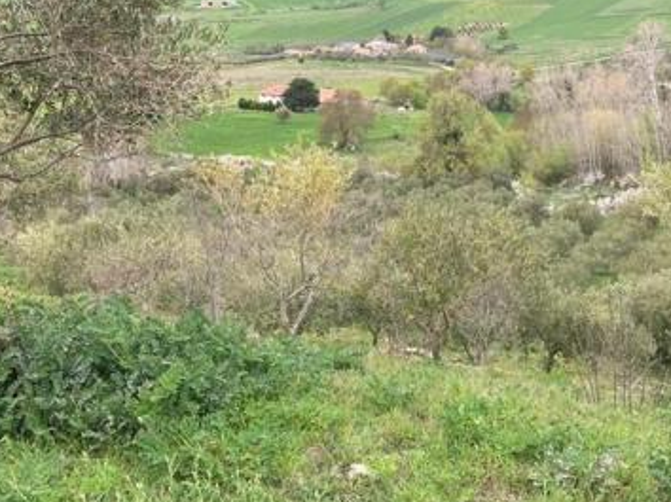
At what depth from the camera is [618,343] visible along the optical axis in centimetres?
2772

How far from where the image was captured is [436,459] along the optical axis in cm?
768

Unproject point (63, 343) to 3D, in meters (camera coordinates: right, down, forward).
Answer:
(-2.75, 0.96, 8.72)

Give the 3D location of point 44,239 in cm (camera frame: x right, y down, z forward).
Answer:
(-1533, -49, 4606)

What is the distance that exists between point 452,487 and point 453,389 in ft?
8.43

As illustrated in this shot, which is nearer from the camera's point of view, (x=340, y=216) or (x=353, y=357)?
(x=353, y=357)

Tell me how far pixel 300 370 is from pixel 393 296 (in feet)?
73.6

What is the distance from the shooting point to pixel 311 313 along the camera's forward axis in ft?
123

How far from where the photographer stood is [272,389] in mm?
8856

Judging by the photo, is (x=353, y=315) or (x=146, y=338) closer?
(x=146, y=338)

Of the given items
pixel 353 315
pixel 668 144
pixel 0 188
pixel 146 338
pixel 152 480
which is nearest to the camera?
pixel 152 480

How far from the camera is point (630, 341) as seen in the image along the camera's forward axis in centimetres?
2756

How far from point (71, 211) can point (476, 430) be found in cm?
5400

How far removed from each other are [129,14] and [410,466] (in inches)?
222

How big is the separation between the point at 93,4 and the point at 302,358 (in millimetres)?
4459

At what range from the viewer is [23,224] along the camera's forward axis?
21172 millimetres

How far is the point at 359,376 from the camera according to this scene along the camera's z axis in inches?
405

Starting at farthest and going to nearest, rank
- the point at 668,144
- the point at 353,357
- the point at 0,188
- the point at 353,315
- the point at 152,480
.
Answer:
the point at 668,144 → the point at 353,315 → the point at 0,188 → the point at 353,357 → the point at 152,480

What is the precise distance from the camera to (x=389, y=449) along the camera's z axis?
799 cm

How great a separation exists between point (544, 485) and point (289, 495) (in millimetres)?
2213

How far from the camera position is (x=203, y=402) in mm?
8251

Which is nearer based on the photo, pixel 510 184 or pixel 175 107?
pixel 175 107

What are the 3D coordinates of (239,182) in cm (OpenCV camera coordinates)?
(-428, -304, 3888)
